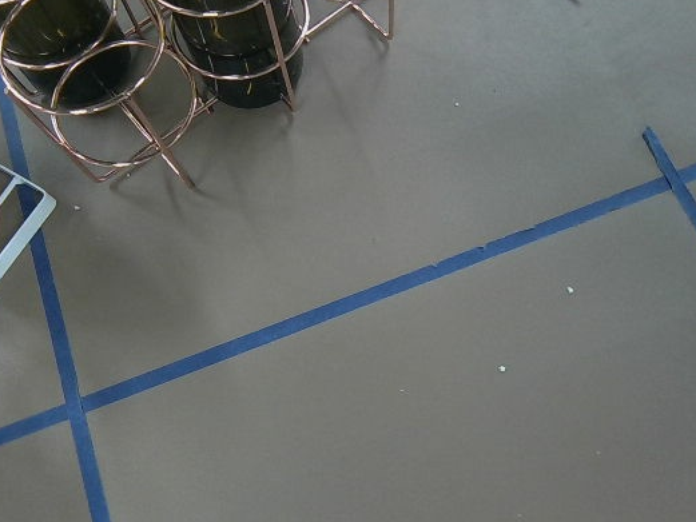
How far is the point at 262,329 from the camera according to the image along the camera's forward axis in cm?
38.0

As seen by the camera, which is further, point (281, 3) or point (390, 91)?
point (390, 91)

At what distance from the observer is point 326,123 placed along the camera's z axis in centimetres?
42.1

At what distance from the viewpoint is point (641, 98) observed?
0.418 meters

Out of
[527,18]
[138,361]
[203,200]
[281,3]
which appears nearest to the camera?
[281,3]

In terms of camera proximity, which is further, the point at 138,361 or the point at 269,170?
the point at 269,170

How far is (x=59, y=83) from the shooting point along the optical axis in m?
0.369

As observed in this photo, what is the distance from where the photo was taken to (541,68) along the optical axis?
0.427 metres

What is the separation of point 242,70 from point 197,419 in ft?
0.693

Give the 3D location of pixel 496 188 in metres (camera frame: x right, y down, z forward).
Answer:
(0.096, -0.047, 0.402)

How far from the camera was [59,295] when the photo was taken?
39.1 centimetres

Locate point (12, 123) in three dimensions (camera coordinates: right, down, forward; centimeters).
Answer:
(-23.3, -9.6, 42.9)

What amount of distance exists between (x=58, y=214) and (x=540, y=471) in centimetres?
33.8

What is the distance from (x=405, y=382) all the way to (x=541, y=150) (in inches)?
6.98

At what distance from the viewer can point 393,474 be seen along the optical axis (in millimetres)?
353

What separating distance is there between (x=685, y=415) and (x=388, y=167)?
0.755ft

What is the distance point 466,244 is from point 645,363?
0.125 metres

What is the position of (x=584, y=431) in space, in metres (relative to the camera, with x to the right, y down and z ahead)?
(0.134, 0.097, 0.356)

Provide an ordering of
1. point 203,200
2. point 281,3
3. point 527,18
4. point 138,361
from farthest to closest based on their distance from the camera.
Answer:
1. point 527,18
2. point 203,200
3. point 138,361
4. point 281,3

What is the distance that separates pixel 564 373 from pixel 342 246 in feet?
0.501

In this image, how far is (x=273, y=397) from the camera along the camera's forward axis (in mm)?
368

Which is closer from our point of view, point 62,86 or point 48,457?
point 48,457

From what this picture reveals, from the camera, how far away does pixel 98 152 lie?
1.378ft
